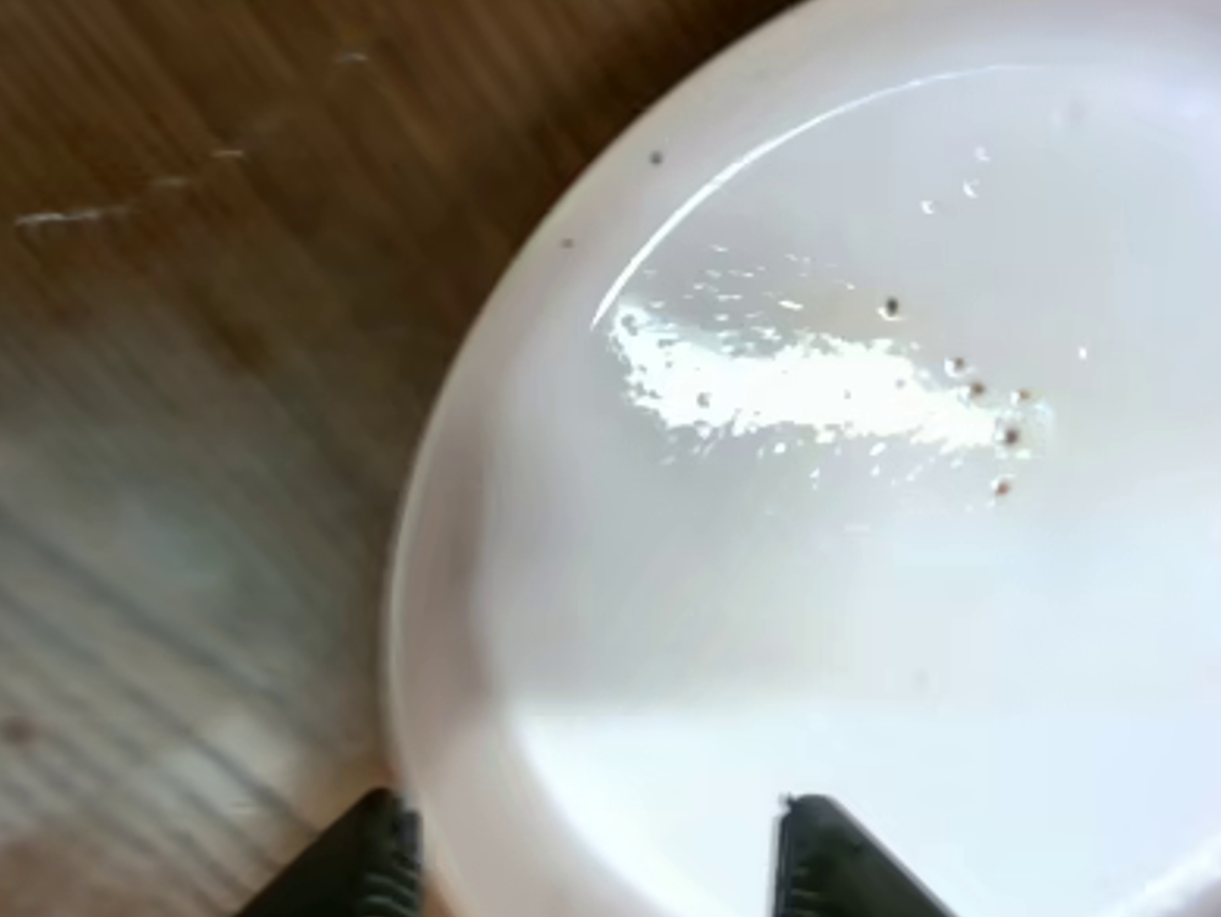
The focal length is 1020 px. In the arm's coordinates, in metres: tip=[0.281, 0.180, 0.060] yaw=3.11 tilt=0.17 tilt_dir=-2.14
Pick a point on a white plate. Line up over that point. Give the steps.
White plate: pixel (1140, 146)
Where the gripper would land: (553, 570)
Offset right in the image ~ 0.083 m
Offset up in the image ~ 0.063 m
Image right, in the arm's axes = (cos(yaw), sin(yaw)) = (cos(3.11), sin(3.11)) = (-1.000, 0.032)
Image up, in the arm's axes = (-sin(yaw), cos(yaw)) = (-0.032, -1.000)
Move = offset right * image right + offset up * image up = 0.083 * (-1.000, 0.032) + 0.063 * (-0.032, -1.000) = (-0.085, -0.060) m
Target = tip + move = (0.281, 0.180) + (-0.085, -0.060) = (0.196, 0.120) m
Length of the move = sqrt((-0.085)**2 + (-0.060)**2) = 0.104 m
Lined up before moving (within 0.02 m)? 0.104 >= 0.02, so no
